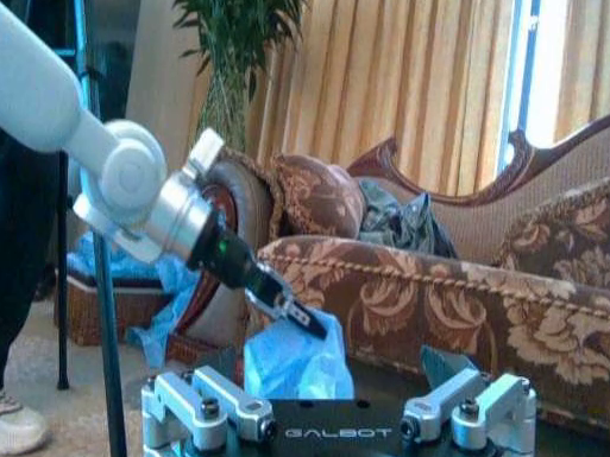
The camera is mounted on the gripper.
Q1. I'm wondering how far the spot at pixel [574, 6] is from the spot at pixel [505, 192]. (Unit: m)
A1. About 1.16m

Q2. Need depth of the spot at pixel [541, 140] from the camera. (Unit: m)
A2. About 2.28m

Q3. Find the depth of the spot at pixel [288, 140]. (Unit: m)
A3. About 2.78m

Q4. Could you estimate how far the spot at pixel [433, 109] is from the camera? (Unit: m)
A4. About 2.40m

